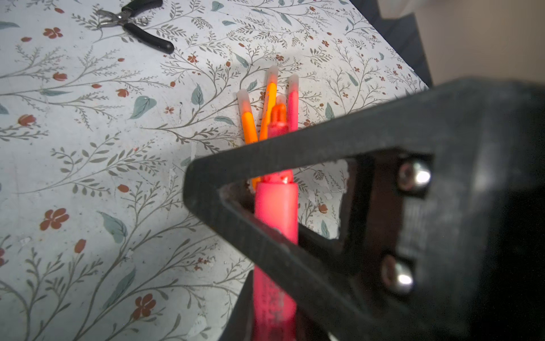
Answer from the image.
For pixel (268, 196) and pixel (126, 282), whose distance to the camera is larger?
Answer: pixel (126, 282)
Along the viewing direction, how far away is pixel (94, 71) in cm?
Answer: 20.9 centimetres
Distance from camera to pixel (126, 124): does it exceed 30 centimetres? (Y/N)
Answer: N
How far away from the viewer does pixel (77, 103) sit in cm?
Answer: 19.1 centimetres
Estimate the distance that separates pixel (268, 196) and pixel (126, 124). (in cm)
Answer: 20.7 centimetres
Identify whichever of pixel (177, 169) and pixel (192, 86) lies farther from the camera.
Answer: pixel (192, 86)
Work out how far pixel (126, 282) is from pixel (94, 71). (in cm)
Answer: 20.9 centimetres
